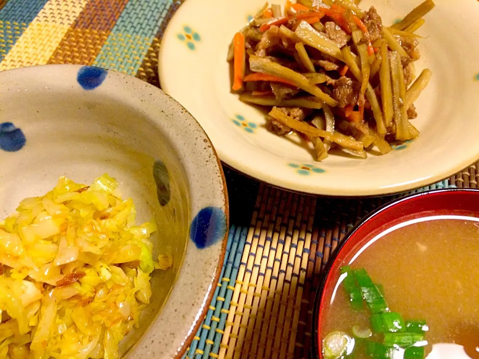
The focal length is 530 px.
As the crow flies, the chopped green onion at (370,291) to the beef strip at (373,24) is 16cm.
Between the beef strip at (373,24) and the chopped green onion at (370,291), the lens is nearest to the chopped green onion.
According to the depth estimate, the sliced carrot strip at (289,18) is 32cm from the camera.
